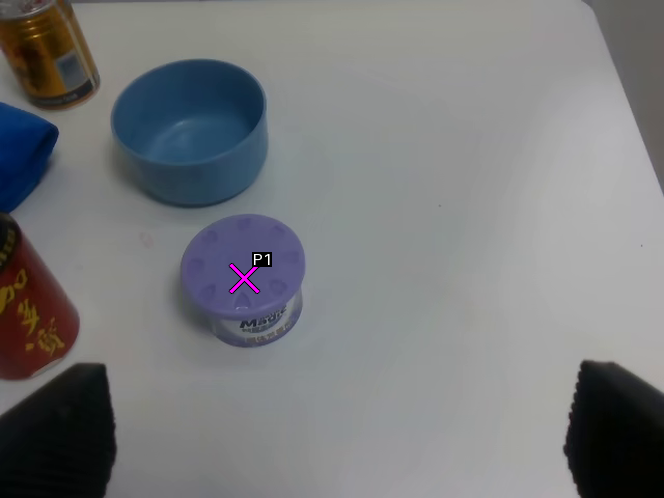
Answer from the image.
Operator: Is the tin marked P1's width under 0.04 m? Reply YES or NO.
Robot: NO
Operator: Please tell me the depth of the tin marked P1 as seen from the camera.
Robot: Approx. 0.38 m
